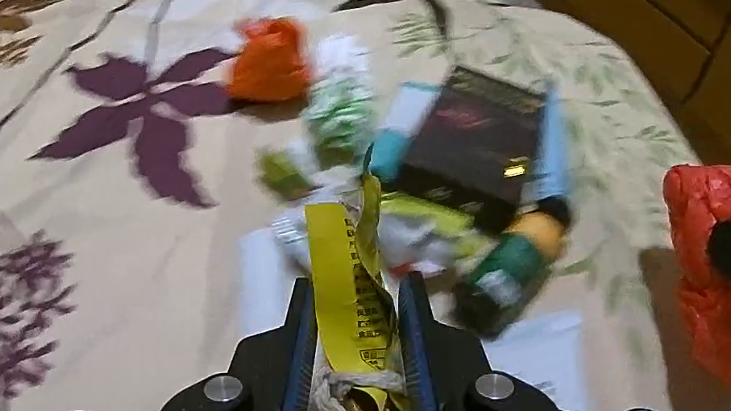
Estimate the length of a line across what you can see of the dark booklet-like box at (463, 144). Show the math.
True size ≈ 5.3 cm
Opposite edges: (419, 128), (532, 170)
Size in pixels = √((532 − 419)² + (170 − 128)²) = 121 px
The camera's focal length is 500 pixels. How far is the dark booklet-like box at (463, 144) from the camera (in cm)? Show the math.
Distance from the camera = focal length × true size ÷ size in pixels = 500 × 5.3 ÷ 121 = 21.9 cm
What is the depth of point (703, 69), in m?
1.110
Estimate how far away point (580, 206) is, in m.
0.223
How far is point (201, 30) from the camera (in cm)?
29.8
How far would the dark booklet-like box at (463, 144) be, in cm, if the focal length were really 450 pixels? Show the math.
Distance from the camera = focal length × true size ÷ size in pixels = 450 × 5.3 ÷ 121 = 19.7 cm
